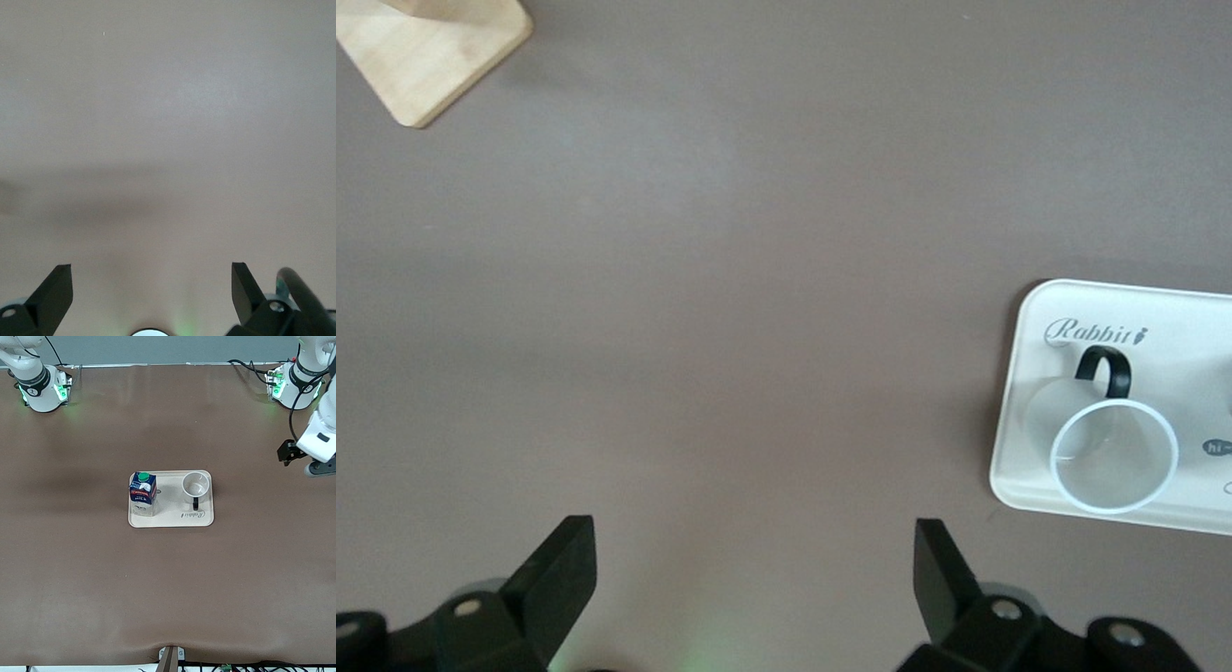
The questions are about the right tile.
(1) left/right distance from the fingertips to the tray at (1023, 420)
Give it in meters. Answer in a sentence.
Solution: The horizontal offset in the image from the tool tip to the tray at (1023, 420) is 0.229 m to the right.
(2) left/right distance from the fingertips to the cup at (1115, 451)
Give it in meters. Answer in a sentence.
Solution: The horizontal offset in the image from the tool tip to the cup at (1115, 451) is 0.304 m to the right.
(3) How far is it, along the gripper's heading, from the fingertips to the tray at (1023, 420), in meters? Answer in a sentence.
Solution: In the pointing direction, the distance still to close between the jaws and the tray at (1023, 420) is 0.341 m.
(4) How much farther forward along the tool axis is the cup at (1115, 451) than the fingertips, in meters? Answer in a sentence.
Solution: To be level with the cup at (1115, 451), the gripper must still advance 0.317 m.
